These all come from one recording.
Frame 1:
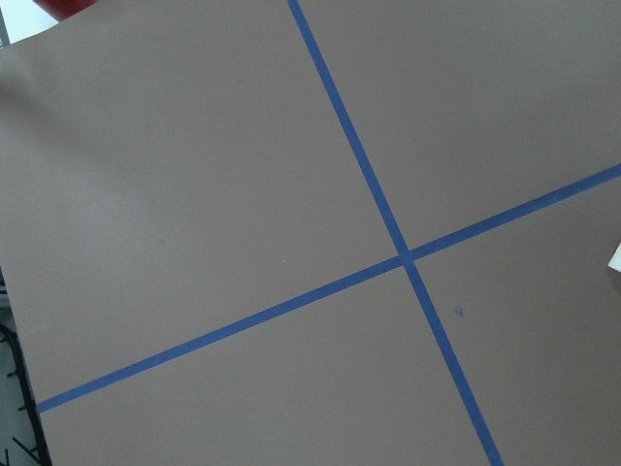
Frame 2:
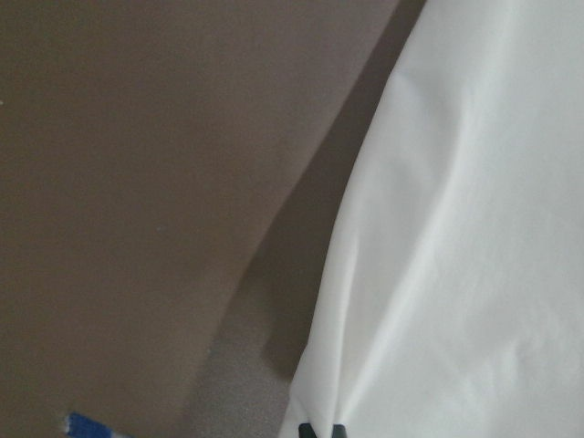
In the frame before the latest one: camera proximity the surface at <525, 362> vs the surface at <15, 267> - the surface at <525, 362>
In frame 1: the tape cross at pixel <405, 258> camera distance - 407 mm
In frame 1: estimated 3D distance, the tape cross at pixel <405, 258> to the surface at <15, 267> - 404 mm
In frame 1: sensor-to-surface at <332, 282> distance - 416 mm
